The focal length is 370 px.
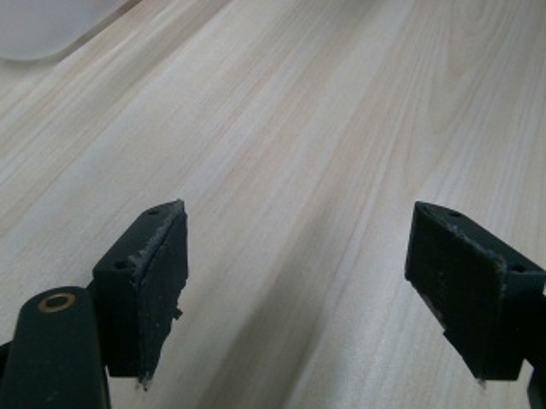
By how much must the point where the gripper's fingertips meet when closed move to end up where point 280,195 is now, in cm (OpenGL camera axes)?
(-0.5, 1.0, -3.3)

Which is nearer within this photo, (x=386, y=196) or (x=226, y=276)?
(x=226, y=276)

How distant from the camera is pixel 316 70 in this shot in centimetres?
17.6

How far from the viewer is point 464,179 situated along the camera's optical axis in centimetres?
16.7

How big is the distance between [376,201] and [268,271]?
0.06 metres

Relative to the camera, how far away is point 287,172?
0.492 feet

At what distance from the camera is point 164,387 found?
111 millimetres

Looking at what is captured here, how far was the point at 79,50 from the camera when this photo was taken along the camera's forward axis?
153 millimetres

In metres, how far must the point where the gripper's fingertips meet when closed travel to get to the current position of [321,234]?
0.03

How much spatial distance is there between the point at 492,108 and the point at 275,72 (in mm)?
114

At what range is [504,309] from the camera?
0.06 m

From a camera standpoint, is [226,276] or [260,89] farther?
[260,89]

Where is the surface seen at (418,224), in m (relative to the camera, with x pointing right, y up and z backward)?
(0.033, -0.005, -0.085)

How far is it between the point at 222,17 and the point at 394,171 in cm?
11.0

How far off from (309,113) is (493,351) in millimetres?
121

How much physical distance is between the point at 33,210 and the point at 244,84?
9.8cm

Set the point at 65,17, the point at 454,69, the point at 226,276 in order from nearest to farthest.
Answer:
the point at 226,276
the point at 65,17
the point at 454,69

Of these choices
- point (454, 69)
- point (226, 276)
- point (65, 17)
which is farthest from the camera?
point (454, 69)

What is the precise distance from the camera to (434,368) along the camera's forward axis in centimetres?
13.0

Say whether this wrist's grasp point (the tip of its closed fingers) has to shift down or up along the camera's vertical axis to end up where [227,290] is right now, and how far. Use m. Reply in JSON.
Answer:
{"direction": "down", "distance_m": 0.023}

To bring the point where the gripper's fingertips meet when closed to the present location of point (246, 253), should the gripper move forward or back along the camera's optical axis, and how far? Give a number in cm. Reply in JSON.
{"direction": "forward", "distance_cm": 2.1}

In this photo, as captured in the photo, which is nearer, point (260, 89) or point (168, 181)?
point (168, 181)

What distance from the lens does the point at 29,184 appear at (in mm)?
127

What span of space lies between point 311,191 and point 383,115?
0.186 ft

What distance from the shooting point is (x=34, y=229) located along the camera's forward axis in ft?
0.40

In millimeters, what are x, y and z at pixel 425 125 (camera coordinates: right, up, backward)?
(72, 38, -176)

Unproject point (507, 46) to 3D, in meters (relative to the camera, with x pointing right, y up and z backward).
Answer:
(0.135, 0.091, -0.215)
